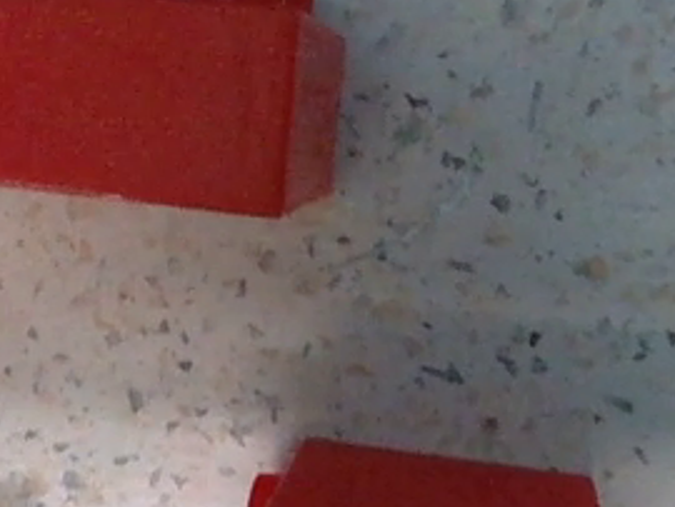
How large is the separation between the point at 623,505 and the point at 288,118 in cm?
6.8

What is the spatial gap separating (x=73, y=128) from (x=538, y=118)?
54 mm

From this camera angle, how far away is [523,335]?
123 millimetres

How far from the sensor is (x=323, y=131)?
0.362 feet

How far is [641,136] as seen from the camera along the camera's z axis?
4.64 inches

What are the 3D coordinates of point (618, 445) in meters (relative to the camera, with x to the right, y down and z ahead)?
(0.036, 0.025, 0.123)

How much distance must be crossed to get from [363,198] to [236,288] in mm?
20

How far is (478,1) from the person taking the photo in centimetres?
11.9

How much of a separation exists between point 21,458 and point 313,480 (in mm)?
47

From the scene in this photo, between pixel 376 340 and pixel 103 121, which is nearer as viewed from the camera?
pixel 103 121

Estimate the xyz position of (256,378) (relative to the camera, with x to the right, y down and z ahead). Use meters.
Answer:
(-0.011, 0.017, 0.129)

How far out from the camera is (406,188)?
12.3 centimetres

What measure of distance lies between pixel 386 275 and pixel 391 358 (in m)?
0.011

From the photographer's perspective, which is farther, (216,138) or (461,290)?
(461,290)

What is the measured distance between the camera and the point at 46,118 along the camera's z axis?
9.7 centimetres

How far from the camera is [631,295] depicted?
121 millimetres

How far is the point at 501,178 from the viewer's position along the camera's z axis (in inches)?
4.76

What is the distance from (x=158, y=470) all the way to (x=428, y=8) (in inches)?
2.74

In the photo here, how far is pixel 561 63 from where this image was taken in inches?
4.66

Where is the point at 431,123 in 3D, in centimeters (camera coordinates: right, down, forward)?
(1.1, -1.5, 12.1)
